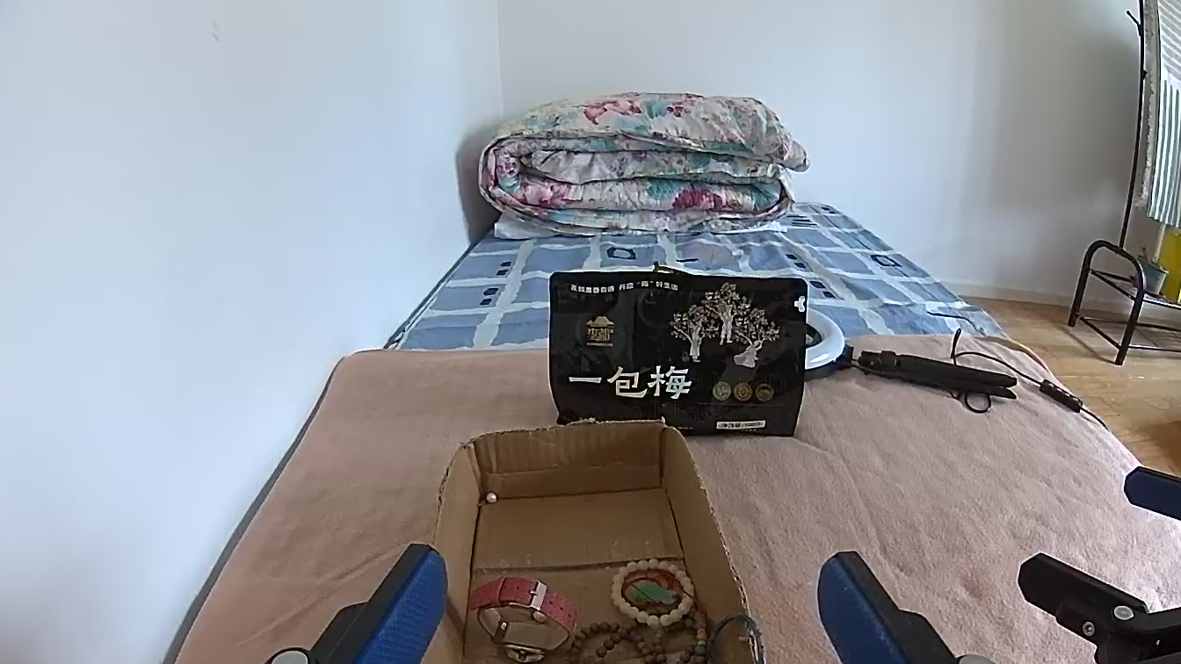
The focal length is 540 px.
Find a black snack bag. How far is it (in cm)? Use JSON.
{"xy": [695, 352], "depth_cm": 48.7}
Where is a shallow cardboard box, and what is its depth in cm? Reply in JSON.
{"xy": [592, 499], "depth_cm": 43.1}
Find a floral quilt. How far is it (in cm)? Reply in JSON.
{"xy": [626, 162], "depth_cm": 111.1}
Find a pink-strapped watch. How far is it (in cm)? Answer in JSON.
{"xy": [504, 602], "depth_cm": 28.2}
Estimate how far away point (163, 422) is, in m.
0.31
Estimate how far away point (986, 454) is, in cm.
46.8
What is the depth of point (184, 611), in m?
0.31
